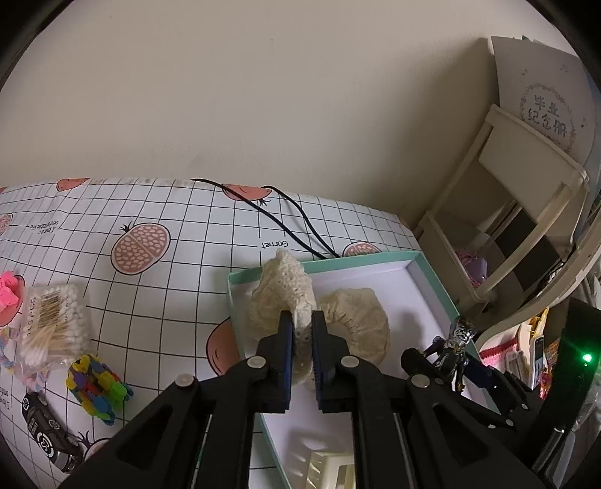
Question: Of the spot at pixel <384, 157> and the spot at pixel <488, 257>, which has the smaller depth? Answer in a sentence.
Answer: The closer one is the spot at pixel <384, 157>.

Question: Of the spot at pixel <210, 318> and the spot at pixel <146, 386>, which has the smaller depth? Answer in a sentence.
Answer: The closer one is the spot at pixel <146, 386>.

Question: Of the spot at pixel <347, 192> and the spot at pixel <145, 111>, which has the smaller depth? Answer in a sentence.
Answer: The closer one is the spot at pixel <145, 111>.

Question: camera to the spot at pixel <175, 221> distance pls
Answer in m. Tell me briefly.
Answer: Somewhere near 0.225 metres.

